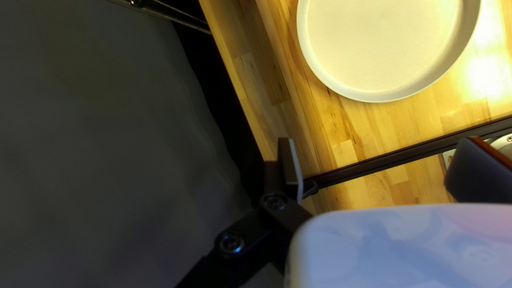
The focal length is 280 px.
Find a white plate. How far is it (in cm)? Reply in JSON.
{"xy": [383, 45], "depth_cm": 43.0}
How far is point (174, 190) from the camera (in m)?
0.470
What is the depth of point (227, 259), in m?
0.090
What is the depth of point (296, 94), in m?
0.473
